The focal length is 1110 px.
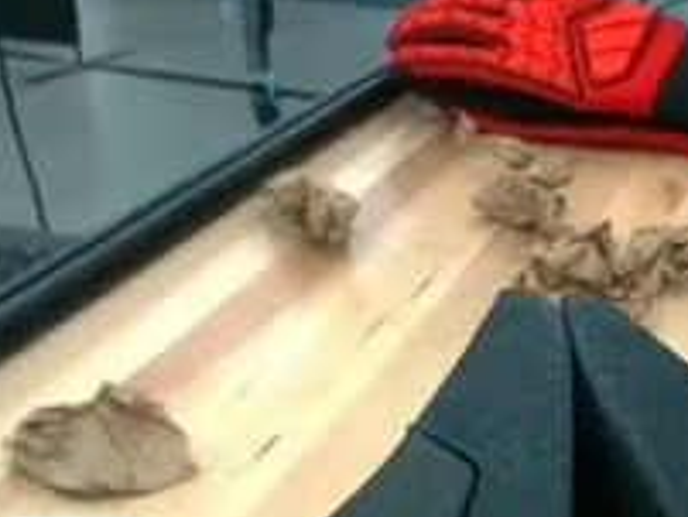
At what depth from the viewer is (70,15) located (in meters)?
3.080

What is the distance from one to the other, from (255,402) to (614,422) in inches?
12.93

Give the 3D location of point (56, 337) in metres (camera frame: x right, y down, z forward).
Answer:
(-0.108, 0.029, 0.444)

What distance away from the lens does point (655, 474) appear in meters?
0.070

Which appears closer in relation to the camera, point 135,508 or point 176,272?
point 135,508

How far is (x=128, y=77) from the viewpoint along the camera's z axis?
289.1 cm

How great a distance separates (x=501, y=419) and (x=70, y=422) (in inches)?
13.10

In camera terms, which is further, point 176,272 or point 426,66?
point 426,66

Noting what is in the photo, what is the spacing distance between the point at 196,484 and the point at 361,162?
0.266 metres

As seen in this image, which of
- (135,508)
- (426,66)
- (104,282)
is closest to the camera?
(135,508)

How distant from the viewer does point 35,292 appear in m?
0.459

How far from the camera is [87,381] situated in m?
0.418

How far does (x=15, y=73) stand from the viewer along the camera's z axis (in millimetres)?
2963

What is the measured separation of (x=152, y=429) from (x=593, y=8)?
0.403 m

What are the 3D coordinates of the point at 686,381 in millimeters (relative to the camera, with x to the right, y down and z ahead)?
(26, 9, 82)

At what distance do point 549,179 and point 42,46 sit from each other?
281.1cm

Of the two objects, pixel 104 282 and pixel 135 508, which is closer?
pixel 135 508

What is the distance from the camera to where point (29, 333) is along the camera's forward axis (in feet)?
1.467

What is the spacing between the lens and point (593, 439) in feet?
0.268

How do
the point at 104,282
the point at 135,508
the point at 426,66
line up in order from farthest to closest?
the point at 426,66 > the point at 104,282 > the point at 135,508

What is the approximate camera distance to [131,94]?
278.0 centimetres

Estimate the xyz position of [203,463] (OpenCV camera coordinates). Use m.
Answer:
(-0.044, 0.065, 0.372)

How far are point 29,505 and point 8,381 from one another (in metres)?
0.070
